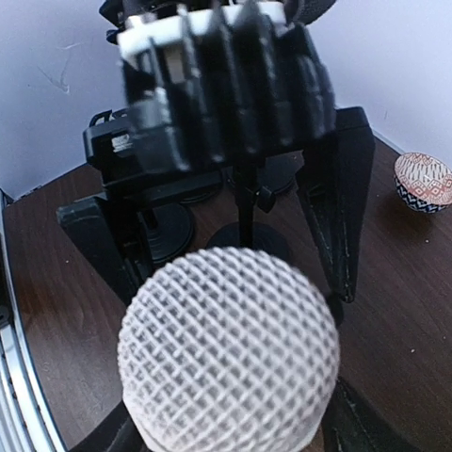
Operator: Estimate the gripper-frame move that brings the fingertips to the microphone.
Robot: left: 0.3 cm, up: 3.3 cm and back: 0.9 cm
